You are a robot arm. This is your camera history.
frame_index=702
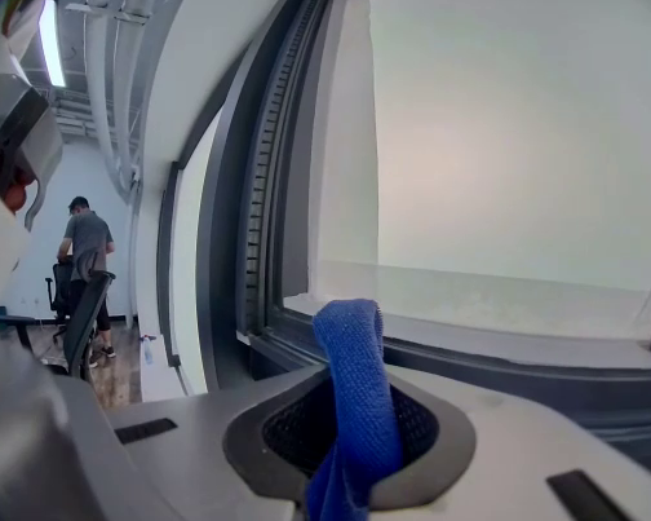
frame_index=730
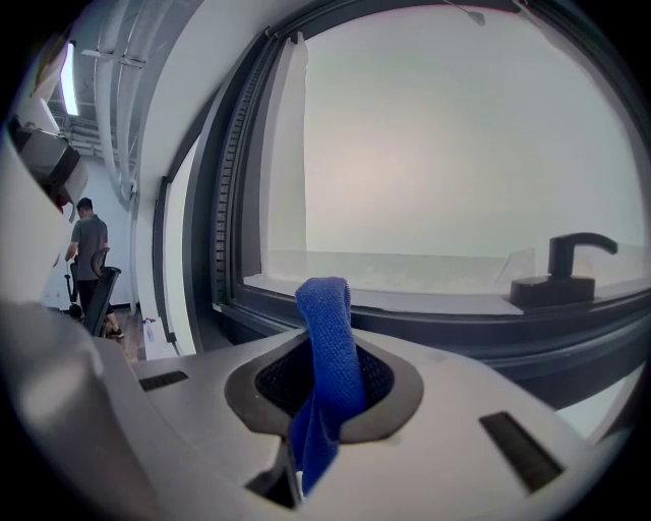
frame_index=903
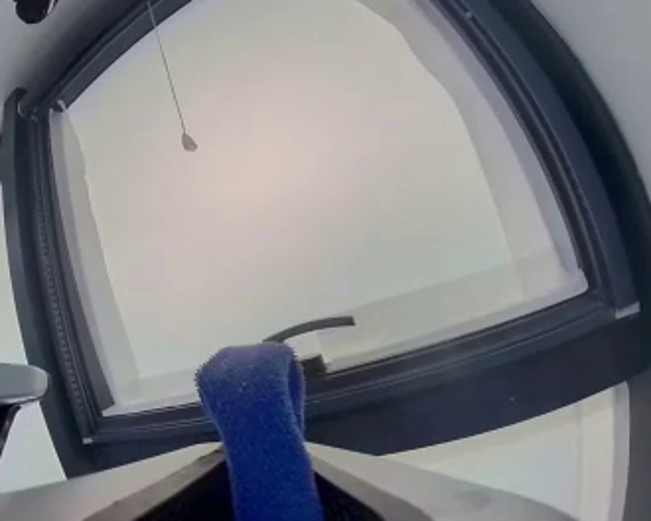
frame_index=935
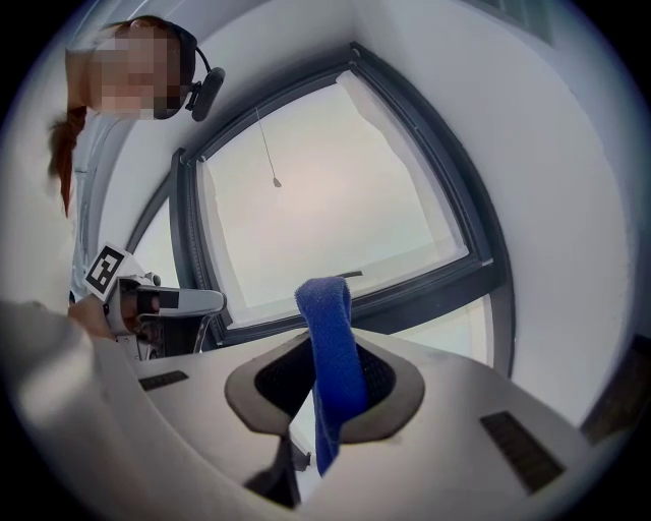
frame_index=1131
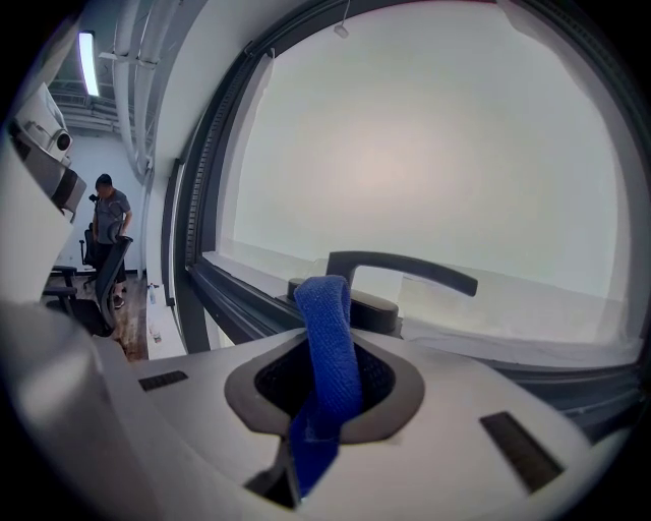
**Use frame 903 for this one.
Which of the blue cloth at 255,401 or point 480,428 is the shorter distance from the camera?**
Weighing the blue cloth at 255,401 against point 480,428 for camera distance, the nearer is the blue cloth at 255,401.

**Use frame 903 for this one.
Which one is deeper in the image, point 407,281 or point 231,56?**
As for point 231,56 and point 407,281, the farther away is point 231,56.

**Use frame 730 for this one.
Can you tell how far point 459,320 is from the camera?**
Point 459,320 has a depth from the camera of 85mm.

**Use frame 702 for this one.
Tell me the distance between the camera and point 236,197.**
Measured from the camera, point 236,197 is 215mm away.

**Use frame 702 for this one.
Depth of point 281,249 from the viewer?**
The distance from the camera to point 281,249 comes out to 212mm.

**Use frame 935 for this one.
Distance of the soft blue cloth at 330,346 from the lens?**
From where the picture was taken, the soft blue cloth at 330,346 is about 71mm away.

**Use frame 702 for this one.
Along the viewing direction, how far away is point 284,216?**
Point 284,216 sits 213mm from the camera.

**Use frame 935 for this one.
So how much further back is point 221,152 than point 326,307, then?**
Relative to point 326,307, point 221,152 is further back by 433mm.

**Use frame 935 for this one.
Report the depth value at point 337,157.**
Looking through the camera, point 337,157 is about 397mm away.

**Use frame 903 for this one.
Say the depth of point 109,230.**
Relative to the camera, point 109,230 sits at a depth of 479mm.

